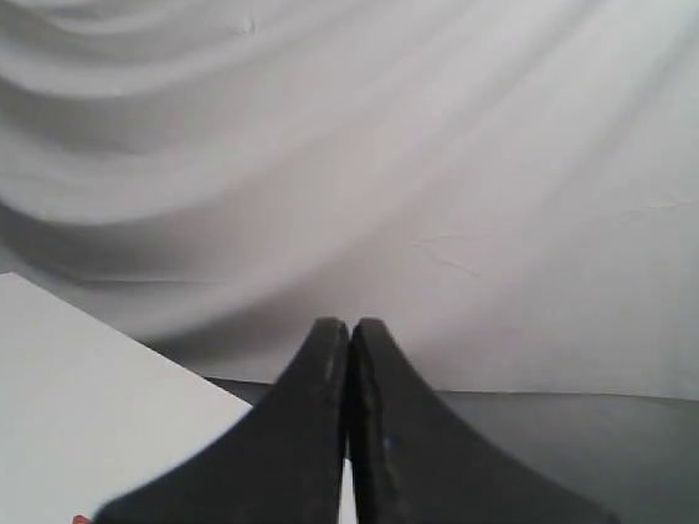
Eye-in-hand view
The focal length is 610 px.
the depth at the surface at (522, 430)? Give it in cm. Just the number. 86.6
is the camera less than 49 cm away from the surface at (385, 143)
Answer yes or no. No.
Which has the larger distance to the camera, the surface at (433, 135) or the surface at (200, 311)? surface at (200, 311)
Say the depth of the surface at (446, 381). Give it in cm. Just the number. 90.0
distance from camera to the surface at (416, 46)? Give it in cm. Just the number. 82.3
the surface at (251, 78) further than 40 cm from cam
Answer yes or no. Yes.
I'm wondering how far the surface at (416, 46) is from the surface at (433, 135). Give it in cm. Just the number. 12.4
